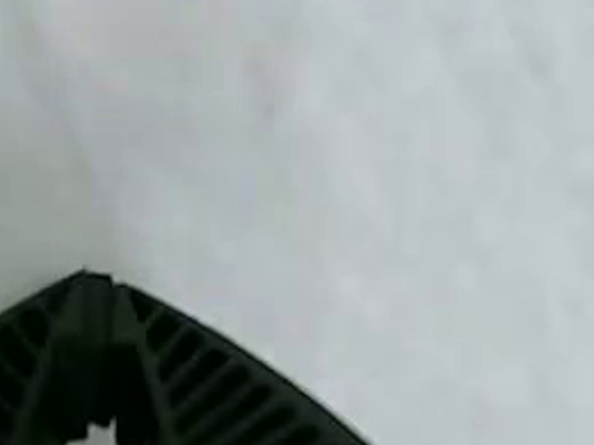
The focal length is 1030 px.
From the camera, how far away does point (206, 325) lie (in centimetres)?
11.8

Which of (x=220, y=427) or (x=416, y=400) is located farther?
(x=416, y=400)

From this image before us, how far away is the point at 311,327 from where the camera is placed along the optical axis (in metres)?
0.128

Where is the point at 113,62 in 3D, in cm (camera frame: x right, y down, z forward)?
(-2.2, -1.9, 12.0)

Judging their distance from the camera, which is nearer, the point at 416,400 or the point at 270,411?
the point at 270,411

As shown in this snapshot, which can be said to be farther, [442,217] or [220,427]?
[442,217]

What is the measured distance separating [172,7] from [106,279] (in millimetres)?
34

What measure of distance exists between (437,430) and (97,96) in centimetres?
5.9

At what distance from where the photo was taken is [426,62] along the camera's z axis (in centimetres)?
12.4

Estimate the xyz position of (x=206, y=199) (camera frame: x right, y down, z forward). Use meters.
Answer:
(-0.011, -0.003, 0.124)

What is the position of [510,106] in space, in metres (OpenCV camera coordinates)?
(0.025, -0.014, 0.126)

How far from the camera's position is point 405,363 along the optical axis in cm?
13.1

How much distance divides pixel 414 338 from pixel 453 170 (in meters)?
0.021

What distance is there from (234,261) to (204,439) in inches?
1.19

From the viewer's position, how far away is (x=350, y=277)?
12.8 cm

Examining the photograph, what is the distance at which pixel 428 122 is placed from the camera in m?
0.125

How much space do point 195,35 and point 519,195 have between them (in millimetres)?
43

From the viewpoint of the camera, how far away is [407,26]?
0.123 metres

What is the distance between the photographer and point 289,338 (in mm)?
128

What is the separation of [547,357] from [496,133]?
28 millimetres

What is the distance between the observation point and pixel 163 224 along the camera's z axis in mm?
124
